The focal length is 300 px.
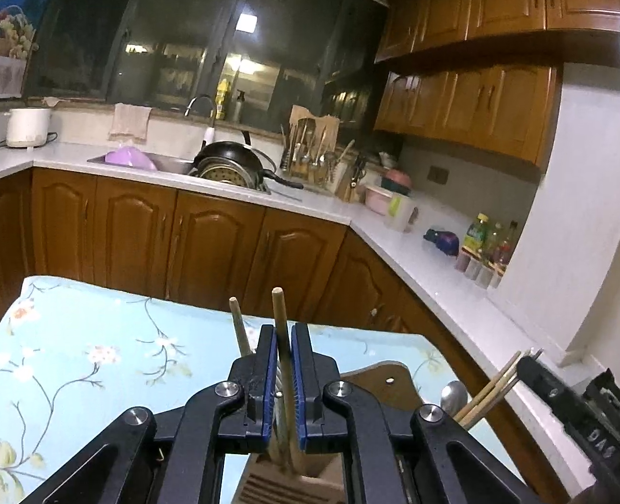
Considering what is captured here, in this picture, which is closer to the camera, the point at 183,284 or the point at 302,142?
the point at 183,284

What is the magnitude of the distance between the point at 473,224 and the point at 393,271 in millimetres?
559

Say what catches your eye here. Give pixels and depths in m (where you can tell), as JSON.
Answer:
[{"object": "floral tablecloth", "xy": [69, 365], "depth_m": 0.253}, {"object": "wooden utensil holder", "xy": [290, 495], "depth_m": 0.164}, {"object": "wooden chopstick", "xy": [283, 327]}]

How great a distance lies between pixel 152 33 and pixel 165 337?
6.068 ft

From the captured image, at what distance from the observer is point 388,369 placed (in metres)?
0.19

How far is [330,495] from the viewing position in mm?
155

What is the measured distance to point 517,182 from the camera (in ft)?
3.34

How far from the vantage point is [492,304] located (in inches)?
31.98

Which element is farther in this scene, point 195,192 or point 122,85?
point 122,85

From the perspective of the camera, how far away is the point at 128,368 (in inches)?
11.73

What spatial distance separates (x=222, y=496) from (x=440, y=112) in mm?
1443

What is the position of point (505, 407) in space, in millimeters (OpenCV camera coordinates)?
(390, 293, 422)

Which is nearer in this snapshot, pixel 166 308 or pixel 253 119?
pixel 166 308

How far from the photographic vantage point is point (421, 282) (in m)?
0.78

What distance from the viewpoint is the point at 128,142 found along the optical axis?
1.32m

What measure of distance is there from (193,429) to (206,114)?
1688 millimetres

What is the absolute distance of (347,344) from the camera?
498 millimetres

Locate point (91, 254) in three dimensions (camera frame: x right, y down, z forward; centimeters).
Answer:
(-93.4, 0.6, 102.1)
